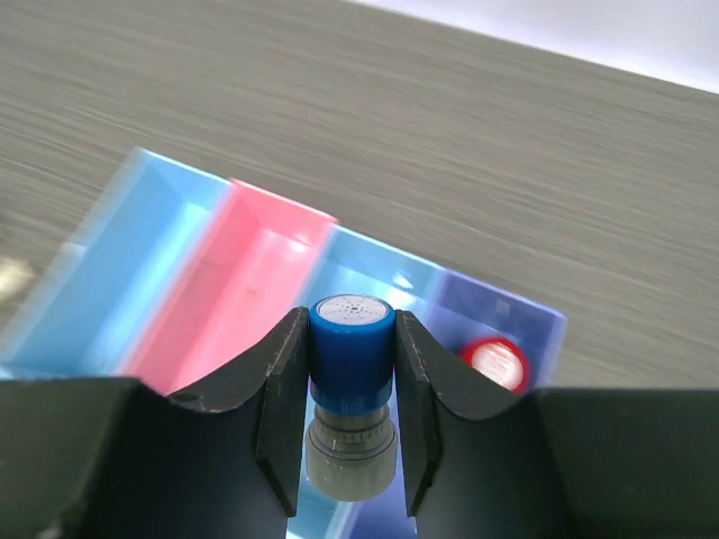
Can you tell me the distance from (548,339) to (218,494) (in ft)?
0.754

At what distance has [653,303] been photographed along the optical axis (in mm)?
320

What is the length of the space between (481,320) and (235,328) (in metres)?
0.179

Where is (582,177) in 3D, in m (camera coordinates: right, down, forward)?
(0.181, -0.075, 0.358)

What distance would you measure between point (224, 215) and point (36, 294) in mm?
185

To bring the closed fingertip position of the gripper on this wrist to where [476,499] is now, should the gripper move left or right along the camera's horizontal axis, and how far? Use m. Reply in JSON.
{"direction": "right", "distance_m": 0.019}

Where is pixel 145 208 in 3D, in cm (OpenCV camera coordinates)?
(-15.9, -4.5, 32.2)

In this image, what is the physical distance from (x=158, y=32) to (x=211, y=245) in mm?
286

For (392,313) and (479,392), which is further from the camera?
(392,313)

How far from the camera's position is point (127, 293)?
33.5cm

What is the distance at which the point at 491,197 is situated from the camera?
0.356 m

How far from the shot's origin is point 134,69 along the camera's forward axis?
0.420 metres

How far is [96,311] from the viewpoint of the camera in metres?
0.313

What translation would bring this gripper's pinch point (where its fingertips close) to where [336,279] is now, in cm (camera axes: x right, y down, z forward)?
(-1.6, -1.0, 18.1)

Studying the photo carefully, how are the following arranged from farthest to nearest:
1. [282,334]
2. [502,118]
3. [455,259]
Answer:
[502,118], [455,259], [282,334]

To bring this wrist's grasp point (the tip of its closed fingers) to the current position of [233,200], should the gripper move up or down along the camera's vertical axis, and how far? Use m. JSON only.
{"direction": "up", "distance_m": 0.063}

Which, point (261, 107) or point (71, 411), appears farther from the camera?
point (261, 107)

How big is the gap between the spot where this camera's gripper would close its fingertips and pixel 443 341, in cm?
18.1

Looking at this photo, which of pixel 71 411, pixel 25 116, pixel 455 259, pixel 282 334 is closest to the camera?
pixel 71 411

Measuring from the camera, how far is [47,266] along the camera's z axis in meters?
0.353

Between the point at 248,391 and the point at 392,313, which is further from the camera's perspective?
the point at 392,313

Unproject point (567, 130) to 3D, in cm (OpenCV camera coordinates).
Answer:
(17.7, -11.8, 37.4)

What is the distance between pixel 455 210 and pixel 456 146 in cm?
6.1

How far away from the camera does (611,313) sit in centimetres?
32.0

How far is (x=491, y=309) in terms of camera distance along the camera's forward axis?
0.284 metres

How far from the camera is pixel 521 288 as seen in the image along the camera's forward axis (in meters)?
0.329

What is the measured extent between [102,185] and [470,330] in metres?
0.329
